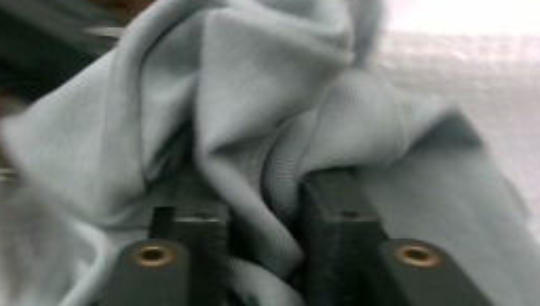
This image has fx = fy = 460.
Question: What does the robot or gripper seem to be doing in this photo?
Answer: It seems to be gripping or handling a piece of fabric.

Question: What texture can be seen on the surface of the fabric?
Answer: Fine ribbed lines

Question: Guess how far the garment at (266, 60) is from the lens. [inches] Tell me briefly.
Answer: Depth: 3.2 inches.

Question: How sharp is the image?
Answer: Blurry and low in detail

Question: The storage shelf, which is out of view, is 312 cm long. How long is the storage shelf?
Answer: 312 cm

